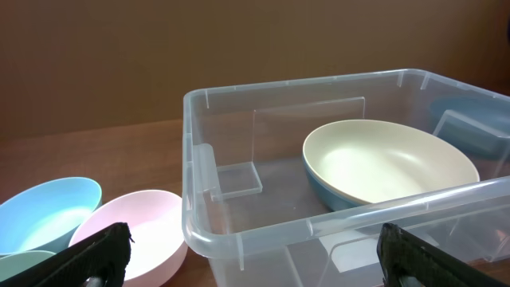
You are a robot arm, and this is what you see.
How far should I advance the hand so its fingertips are level with the light blue bowl at (43, 214)? Tell me briefly.
Still 18.6 centimeters.
Along the direction of approach, how far does the pink bowl at (147, 208) lie ahead of the tips? Tell me briefly.
17.4 centimeters in the pointing direction.
By how much, and which way, is the pink bowl at (147, 208) off to the side of the gripper? Tell me briefly.
Roughly 13.1 centimeters to the left.
Do you need to move left to be aligned with the light blue bowl at (43, 214)? Yes or no?
Yes
